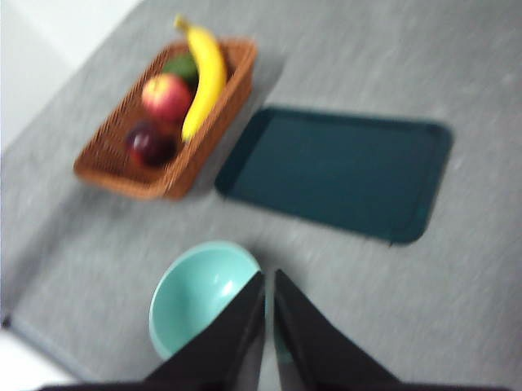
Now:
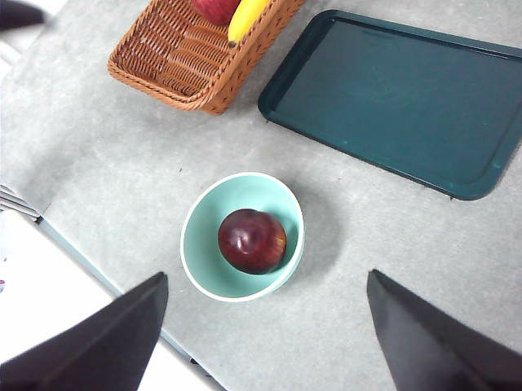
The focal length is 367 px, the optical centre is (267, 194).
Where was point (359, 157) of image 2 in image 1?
[308, 220]
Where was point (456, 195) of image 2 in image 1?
[394, 241]
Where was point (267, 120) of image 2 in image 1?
[225, 199]
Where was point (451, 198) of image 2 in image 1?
[390, 245]
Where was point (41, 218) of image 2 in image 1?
[9, 319]
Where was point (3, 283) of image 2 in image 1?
out of view
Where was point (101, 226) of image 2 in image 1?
[69, 320]
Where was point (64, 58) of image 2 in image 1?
[31, 167]
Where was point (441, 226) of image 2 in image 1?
[386, 270]
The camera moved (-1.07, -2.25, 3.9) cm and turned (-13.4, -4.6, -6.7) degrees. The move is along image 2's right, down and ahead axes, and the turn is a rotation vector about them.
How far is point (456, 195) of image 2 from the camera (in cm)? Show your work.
Match in image 1: (394, 241)
Lens distortion: small
With the camera's turn undone = (394, 241) rotated by (13.4, 4.6, 6.7) degrees = (425, 172)
Parallax in x = 425 - 456 = -31 px
Pixels from centre = 425 - 267 = 158 px
Depth = (focal length * move right - pixels from centre * move ahead) / parallax = (367 * (-1.07) - 158 * 3.9) / (-31) = (-392.69 - 616.2) / (-31) = -1008.89 / (-31) = 32.5 cm
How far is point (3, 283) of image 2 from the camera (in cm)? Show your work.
Match in image 1: out of view, so can't triangulate
Depth by eye: about 48.7 cm
